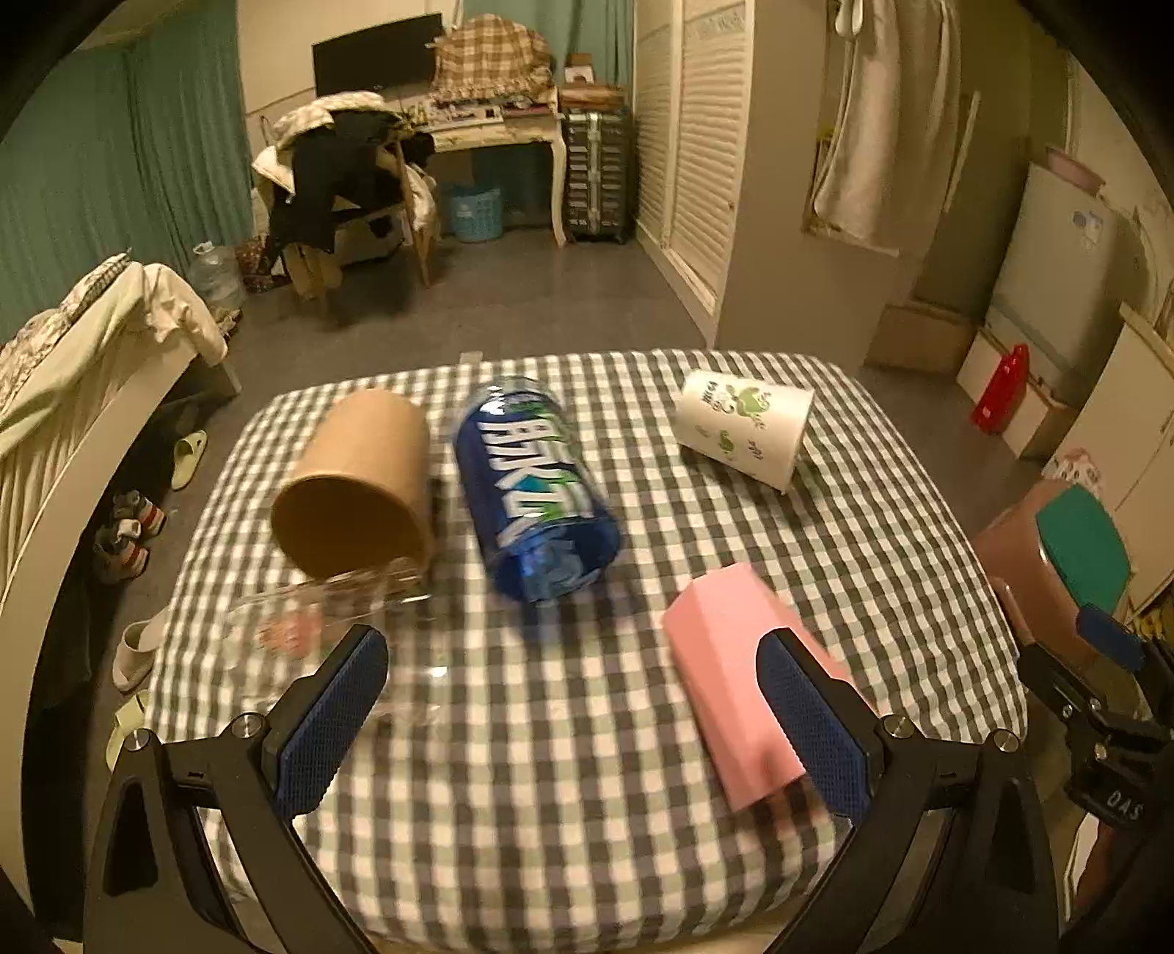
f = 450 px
Is `depth(the pink cup @ 734,683) - depth(the white printed cup @ 742,425)` positive or negative?
Answer: negative
If I crop a thin strip at a time from the left side, which of the pink cup @ 734,683 or the blue cup @ 536,492 stays in the picture longer?
Answer: the pink cup
Cropping in from just one edge, from which edge, bottom or top, would the pink cup @ 734,683 survive longer than the blue cup @ 536,492?
Answer: top
If this photo were mirrored horizontally, which would appear on the left, the blue cup @ 536,492 or the white printed cup @ 742,425?
Answer: the white printed cup
If the picture loses rows of pixels from its top, does the pink cup @ 734,683 outlast the white printed cup @ 742,425?
Answer: yes
A helper must lay a rope straight from the camera to one object. Which requires the longest rope, the pink cup @ 734,683 or the white printed cup @ 742,425?
Answer: the white printed cup
